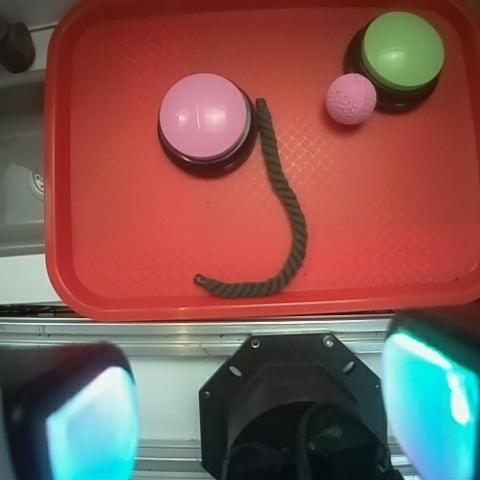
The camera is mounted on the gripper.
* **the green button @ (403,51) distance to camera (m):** 0.270
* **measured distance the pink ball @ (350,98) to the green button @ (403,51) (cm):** 6.2
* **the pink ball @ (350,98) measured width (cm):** 4.3
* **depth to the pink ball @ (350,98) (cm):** 27.3
